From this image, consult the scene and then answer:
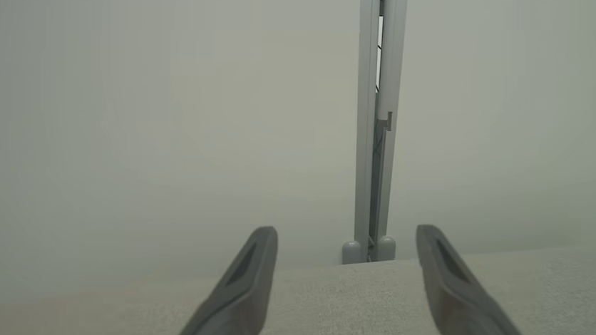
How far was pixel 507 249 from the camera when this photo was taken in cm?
72.8

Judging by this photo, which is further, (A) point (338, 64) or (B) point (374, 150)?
(B) point (374, 150)

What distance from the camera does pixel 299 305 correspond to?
1.156 feet

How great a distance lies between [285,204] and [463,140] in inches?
14.35

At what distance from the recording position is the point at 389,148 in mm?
655

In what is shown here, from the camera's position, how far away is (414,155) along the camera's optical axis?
659mm

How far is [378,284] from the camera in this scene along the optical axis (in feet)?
1.249

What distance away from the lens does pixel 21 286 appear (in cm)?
73.2

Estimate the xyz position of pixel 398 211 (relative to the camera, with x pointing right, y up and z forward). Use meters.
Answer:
(0.207, -0.090, 0.700)

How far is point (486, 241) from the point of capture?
2.369ft

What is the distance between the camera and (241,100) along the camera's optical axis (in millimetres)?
617

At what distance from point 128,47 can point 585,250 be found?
29.02 inches

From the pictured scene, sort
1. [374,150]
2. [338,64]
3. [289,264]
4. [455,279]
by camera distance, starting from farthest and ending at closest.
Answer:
[289,264], [374,150], [338,64], [455,279]

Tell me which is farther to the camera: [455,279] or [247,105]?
[247,105]

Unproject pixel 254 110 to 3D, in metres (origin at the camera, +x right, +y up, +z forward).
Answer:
(-0.069, 0.093, 0.623)

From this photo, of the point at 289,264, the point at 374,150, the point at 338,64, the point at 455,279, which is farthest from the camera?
the point at 289,264

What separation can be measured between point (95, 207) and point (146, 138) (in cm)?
16.8

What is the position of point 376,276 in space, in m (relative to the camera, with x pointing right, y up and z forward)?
(0.093, -0.129, 0.398)

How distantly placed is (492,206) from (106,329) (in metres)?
0.694

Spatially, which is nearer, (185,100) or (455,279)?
(455,279)

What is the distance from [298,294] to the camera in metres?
0.374

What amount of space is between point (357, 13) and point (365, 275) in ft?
1.342

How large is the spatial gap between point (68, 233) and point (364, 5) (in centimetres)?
65.9
